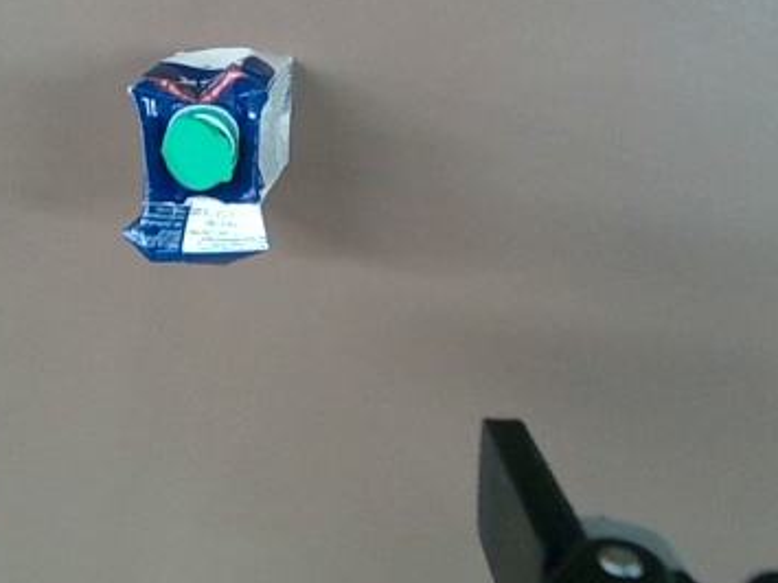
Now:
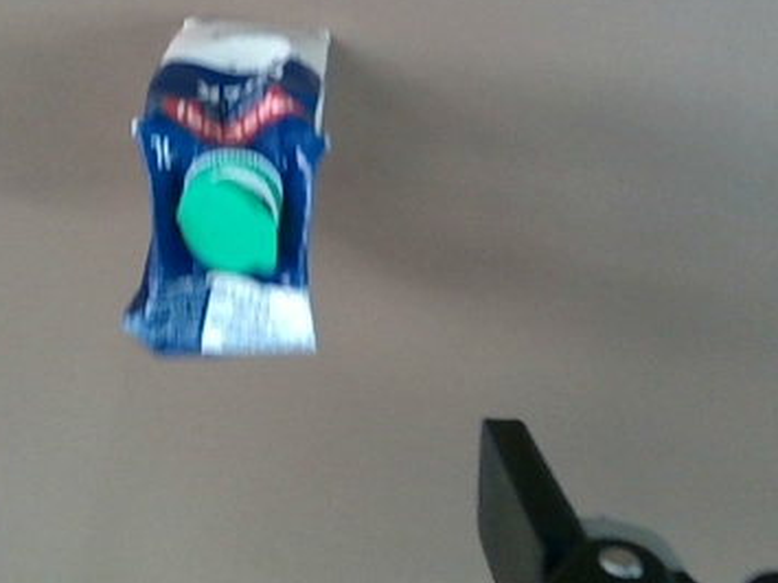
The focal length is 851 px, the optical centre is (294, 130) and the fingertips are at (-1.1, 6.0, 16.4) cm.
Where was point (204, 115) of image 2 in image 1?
[183, 89]
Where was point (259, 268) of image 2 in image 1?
[224, 184]
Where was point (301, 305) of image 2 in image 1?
[257, 216]
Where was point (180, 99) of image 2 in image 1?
[164, 79]
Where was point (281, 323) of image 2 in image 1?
[243, 230]
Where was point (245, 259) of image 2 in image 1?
[213, 179]
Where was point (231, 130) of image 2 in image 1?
[202, 96]
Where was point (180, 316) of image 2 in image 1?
[166, 228]
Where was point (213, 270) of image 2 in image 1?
[191, 195]
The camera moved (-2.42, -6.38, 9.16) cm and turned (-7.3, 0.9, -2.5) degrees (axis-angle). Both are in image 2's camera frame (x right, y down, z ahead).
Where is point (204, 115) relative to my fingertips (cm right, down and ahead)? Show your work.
Match in image 1: (183, 89)
Lens distortion: small
Corrected for the turn = (183, 89) rotated by (7.3, -0.9, 2.5) degrees = (172, -26)
Shift in y = -26 - 115 = -141 px
Pixels from centre = -26 - 130 = -156 px
Depth = (focal length * move down - pixels from centre * move ahead) / shift = (851 * (-6.38) - (-156) * 9.16) / (-141) = (-5429.38 - (-1428.96)) / (-141) = -4000.42 / (-141) = 28.4 cm
Right of the camera = (x - centre x) * depth / focal length = (204 - 294) * 28.4 / 851 = -3.0 cm
Down from the camera = (y - centre y) * depth / focal length = (115 - 130) * 28.4 / 851 = -0.5 cm
Offset = (right, down, depth) - fingertips = (-3.0, -0.5, 28.4) - (-1.1, 6.0, 16.4) = (-1.9, -6.5, 12.0) cm
Is that point where the fingertips would close? no
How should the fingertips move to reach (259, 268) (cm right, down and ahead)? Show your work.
Match in image 1: (224, 184)
Lens distortion: small
Corrected for the turn = (224, 184) rotated by (7.3, -0.9, 2.5) degrees = (211, 72)
Shift in y = 72 - 268 = -196 px
Pixels from centre = 72 - 130 = -58 px
Depth = (focal length * move down - pixels from centre * move ahead) / shift = (851 * (-6.38) - (-58) * 9.16) / (-196) = (-5429.38 - (-531.28)) / (-196) = -4898.1 / (-196) = 25.0 cm
Right of the camera = (x - centre x) * depth / focal length = (259 - 294) * 25.0 / 851 = -1.0 cm
Down from the camera = (y - centre y) * depth / focal length = (268 - 130) * 25.0 / 851 = 4.1 cm
Offset = (right, down, depth) - fingertips = (-1.0, 4.1, 25.0) - (-1.1, 6.0, 16.4) = (0.1, -1.9, 8.6) cm
Is that point where the fingertips would close? no
